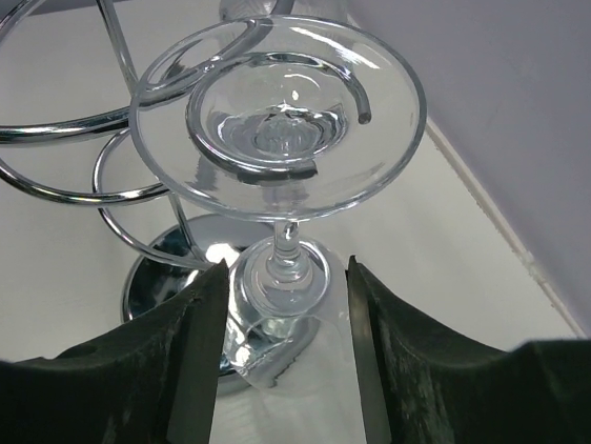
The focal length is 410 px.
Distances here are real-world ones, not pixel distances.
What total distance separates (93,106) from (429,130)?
378 millimetres

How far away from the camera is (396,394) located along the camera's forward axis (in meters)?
0.071

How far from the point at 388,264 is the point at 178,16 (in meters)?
0.476

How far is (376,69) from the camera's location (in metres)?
0.106

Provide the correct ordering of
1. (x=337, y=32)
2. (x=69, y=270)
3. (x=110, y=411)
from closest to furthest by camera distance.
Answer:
(x=110, y=411) < (x=337, y=32) < (x=69, y=270)

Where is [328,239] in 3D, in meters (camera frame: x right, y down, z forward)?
(0.029, 0.015, 0.359)

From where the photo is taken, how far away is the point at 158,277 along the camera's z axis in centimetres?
32.1

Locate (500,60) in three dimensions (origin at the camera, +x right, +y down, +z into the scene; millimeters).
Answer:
(169, -133, 333)

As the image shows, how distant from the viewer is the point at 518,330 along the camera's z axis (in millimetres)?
308

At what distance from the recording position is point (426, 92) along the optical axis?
0.451 meters

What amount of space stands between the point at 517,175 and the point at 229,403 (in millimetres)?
294

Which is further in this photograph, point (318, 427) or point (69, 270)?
point (69, 270)

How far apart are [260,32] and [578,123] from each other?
0.858ft

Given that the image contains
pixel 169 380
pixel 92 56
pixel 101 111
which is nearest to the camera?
pixel 169 380

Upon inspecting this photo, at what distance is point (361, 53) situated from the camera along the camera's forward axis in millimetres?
109

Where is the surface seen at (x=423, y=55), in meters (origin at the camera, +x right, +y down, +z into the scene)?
(0.138, -0.180, 0.439)

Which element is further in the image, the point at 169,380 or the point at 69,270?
the point at 69,270

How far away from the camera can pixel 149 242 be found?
14.19 inches

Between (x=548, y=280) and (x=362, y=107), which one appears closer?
(x=362, y=107)

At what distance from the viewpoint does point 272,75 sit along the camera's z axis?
0.109 m

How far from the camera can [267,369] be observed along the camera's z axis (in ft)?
0.930

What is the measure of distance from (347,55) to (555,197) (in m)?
0.279

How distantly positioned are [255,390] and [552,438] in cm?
27.7
